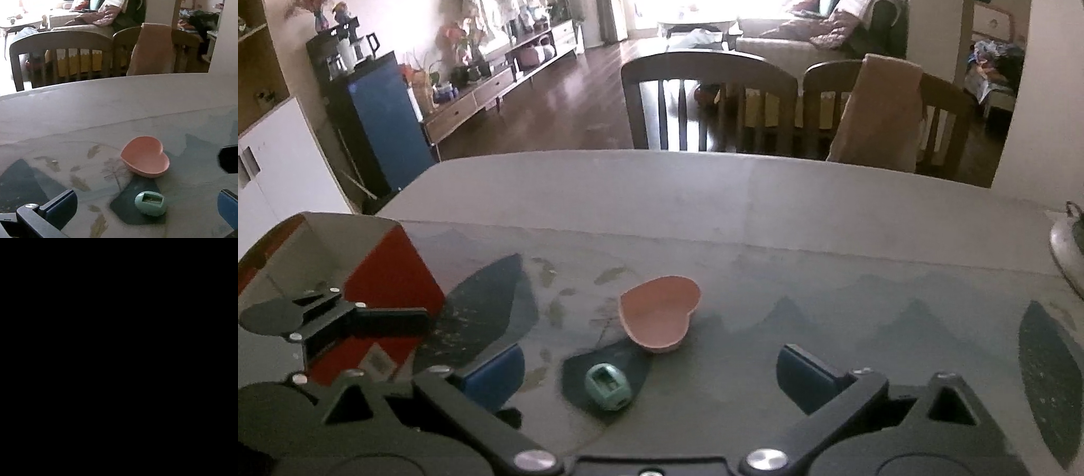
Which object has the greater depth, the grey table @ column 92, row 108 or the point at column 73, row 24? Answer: The point at column 73, row 24
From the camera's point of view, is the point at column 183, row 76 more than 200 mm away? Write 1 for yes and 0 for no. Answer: 1
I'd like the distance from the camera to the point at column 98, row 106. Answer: ~445 mm
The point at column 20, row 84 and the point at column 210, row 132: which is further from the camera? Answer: The point at column 20, row 84
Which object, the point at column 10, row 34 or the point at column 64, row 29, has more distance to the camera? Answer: The point at column 10, row 34
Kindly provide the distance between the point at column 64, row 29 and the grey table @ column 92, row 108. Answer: ~1487 mm
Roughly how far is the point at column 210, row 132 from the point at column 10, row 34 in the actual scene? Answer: ~3423 mm
